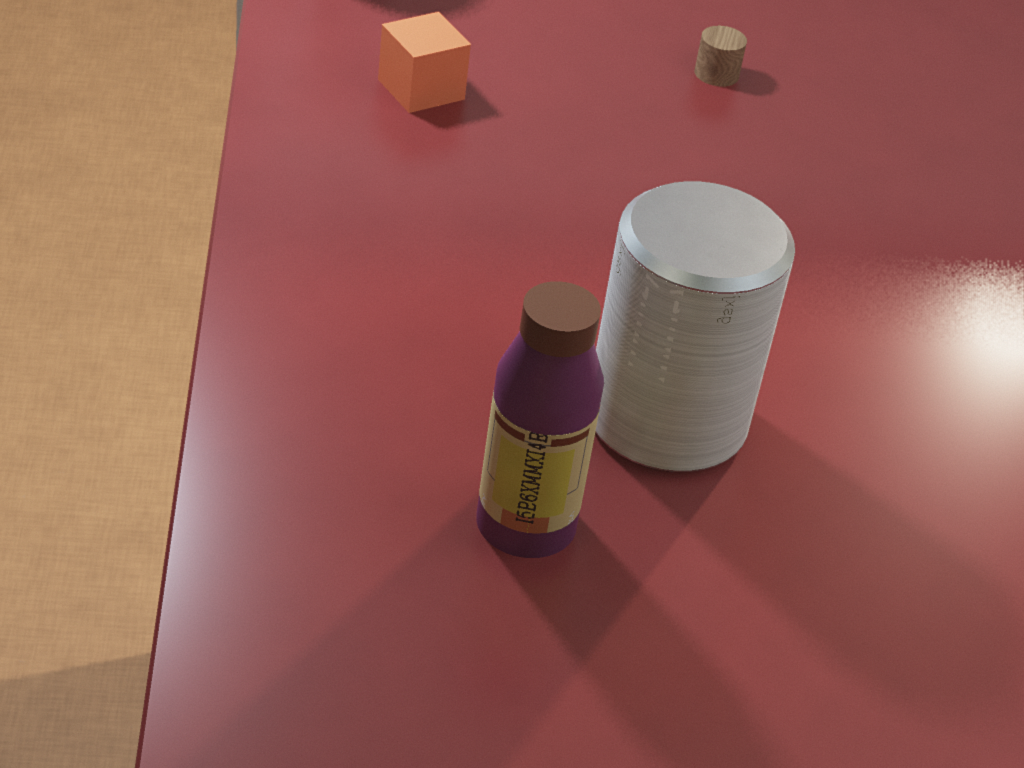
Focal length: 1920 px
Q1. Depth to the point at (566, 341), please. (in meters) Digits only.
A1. 0.728

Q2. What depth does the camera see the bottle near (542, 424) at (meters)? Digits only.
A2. 0.747

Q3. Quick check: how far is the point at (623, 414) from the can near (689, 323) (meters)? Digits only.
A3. 0.064

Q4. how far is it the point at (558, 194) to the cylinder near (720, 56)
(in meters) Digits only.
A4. 0.151

